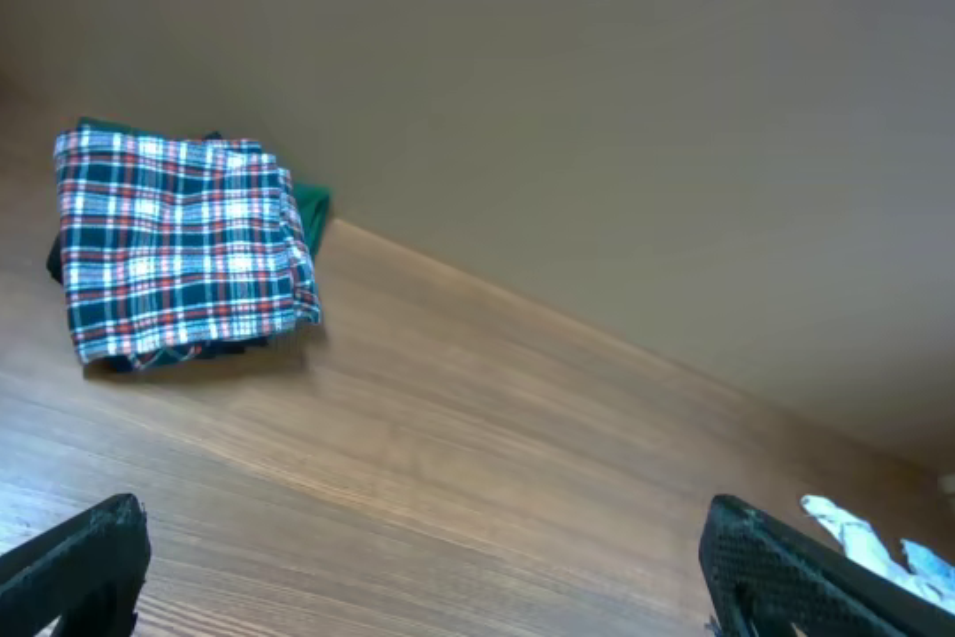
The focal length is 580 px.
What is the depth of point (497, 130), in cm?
63.6
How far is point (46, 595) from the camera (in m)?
0.071
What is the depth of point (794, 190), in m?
0.626
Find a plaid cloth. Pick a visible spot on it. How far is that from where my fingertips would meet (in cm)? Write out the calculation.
Where the fingertips would meet: at (425, 524), depth: about 9.5 cm
Plaid cloth: at (186, 257), depth: about 54.7 cm
Forward = object depth - fingertip depth = 54.7 - 9.5 = 45.2 cm
Right of the fingertips: about -23.3 cm
Down from the fingertips: about -9.4 cm
Distance = sqrt(forward^2 + right^2 + down^2) = sqrt(45.2^2 + (-23.3)^2 + (-9.4)^2) = 51.7 cm
